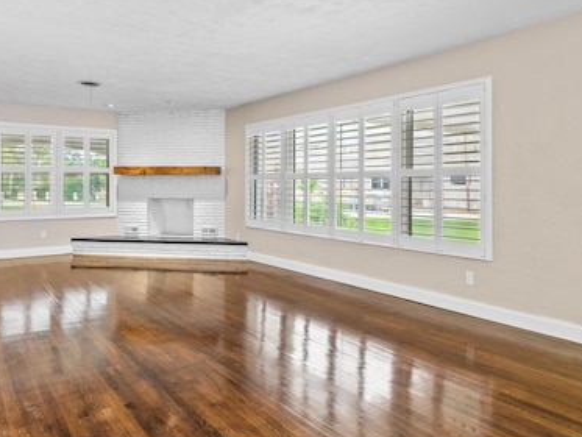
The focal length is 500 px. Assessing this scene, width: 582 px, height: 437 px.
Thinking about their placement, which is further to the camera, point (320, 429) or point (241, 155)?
point (241, 155)

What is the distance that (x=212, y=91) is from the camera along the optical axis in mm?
6617

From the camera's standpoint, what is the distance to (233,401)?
9.00 feet

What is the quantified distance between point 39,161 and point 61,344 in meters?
5.30

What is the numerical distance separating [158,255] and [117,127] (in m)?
2.55

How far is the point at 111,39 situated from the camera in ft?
14.0

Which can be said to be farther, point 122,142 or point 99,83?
point 122,142

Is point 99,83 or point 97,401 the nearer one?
point 97,401

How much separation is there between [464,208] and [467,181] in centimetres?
25

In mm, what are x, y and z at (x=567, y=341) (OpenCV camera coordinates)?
(2099, 924, 3972)

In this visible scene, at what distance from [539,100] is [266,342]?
2.92 meters

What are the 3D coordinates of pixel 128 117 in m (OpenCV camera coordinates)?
(-2.85, -1.77, 8.51)

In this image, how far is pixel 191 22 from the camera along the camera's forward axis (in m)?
3.84

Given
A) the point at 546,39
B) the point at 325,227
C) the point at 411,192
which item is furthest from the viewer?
the point at 325,227

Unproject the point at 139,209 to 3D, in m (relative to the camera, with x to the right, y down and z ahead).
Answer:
(-2.66, -0.16, 8.63)

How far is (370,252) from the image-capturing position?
569cm

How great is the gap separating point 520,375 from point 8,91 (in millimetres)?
6836

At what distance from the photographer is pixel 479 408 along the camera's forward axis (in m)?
2.75

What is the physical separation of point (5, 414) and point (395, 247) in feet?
12.7

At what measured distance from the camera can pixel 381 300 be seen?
520 centimetres

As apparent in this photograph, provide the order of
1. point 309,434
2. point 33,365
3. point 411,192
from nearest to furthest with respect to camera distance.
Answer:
point 309,434
point 33,365
point 411,192

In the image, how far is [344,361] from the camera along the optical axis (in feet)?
11.2

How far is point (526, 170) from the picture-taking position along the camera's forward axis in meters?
4.23
